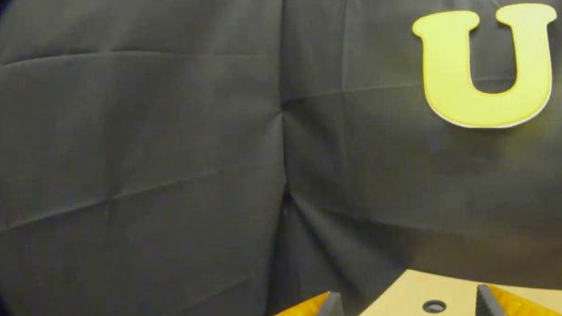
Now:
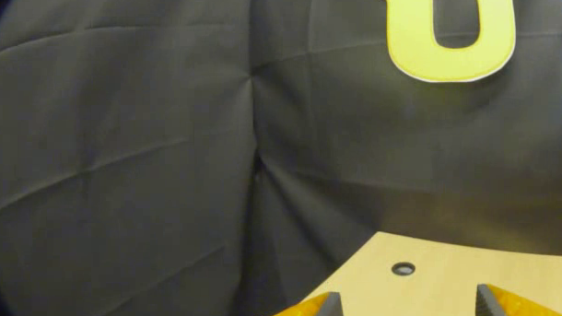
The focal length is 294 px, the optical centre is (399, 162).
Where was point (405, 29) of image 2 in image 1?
[442, 72]
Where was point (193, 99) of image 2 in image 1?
[223, 132]
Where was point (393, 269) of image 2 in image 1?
[424, 306]
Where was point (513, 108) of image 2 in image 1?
[548, 152]
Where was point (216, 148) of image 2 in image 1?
[245, 182]
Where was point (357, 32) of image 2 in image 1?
[392, 72]
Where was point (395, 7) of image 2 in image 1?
[431, 48]
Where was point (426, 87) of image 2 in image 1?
[462, 132]
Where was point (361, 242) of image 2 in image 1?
[392, 280]
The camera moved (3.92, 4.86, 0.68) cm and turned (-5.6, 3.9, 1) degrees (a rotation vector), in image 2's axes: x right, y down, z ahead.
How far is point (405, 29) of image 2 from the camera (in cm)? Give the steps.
Same point in image 1: (442, 72)
Lens distortion: too large to triangulate
Depth ≈ 68.3 cm
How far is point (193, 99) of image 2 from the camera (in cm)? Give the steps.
Same point in image 1: (223, 132)
Lens distortion: too large to triangulate
Depth ≈ 71.2 cm
